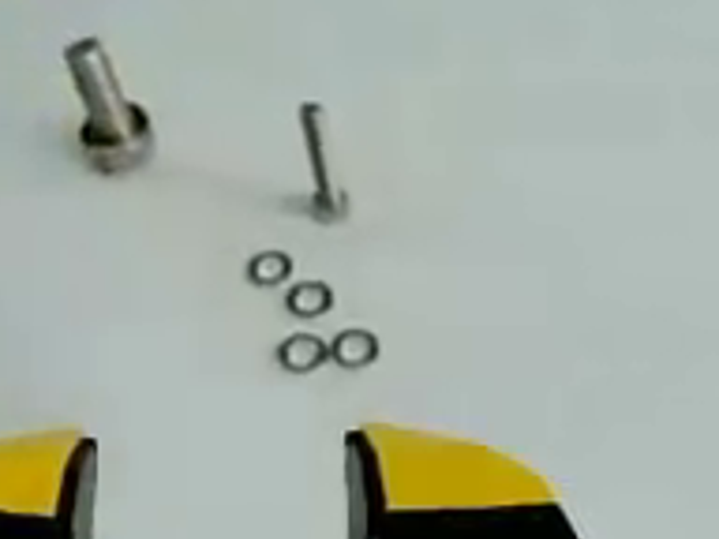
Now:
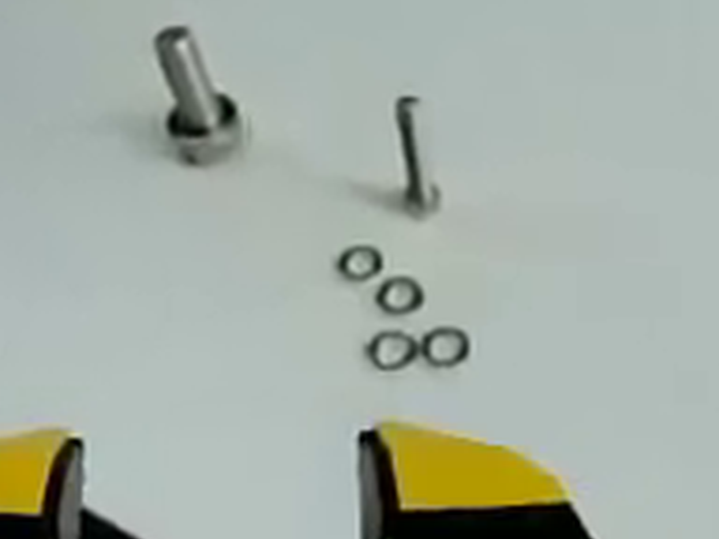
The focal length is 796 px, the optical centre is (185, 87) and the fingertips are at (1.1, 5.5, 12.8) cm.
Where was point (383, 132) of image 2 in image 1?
[291, 138]
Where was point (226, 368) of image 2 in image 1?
[142, 374]
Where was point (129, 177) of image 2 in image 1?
[43, 187]
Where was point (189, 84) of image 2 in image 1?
[100, 93]
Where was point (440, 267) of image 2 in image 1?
[349, 270]
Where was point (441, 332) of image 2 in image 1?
[350, 334]
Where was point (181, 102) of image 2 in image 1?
[93, 112]
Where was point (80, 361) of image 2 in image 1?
out of view
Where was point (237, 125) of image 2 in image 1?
[149, 133]
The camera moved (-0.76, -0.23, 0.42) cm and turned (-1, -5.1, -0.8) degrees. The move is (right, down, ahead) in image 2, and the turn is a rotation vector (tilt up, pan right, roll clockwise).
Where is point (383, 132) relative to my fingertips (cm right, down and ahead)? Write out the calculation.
Match in image 1: (291, 138)
Lens distortion: too large to triangulate
Depth by eye ≈ 36.4 cm
Right of the camera ≈ 9.3 cm
Down from the camera ≈ 2.1 cm
Offset = (right, down, depth) - fingertips = (9.3, 2.1, 36.4) - (1.1, 5.5, 12.8) = (8.2, -3.4, 23.6) cm
Would the fingertips close on that exact spot? no
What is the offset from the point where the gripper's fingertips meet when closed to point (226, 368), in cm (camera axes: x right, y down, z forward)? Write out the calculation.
Match in image 1: (142, 374)
Lens distortion: too large to triangulate
Depth by eye ≈ 29.4 cm
Right of the camera ≈ 1.6 cm
Down from the camera ≈ 10.9 cm
Offset = (right, down, depth) - fingertips = (1.6, 10.9, 29.4) - (1.1, 5.5, 12.8) = (0.5, 5.4, 16.6) cm
Would the fingertips close on that exact spot? no
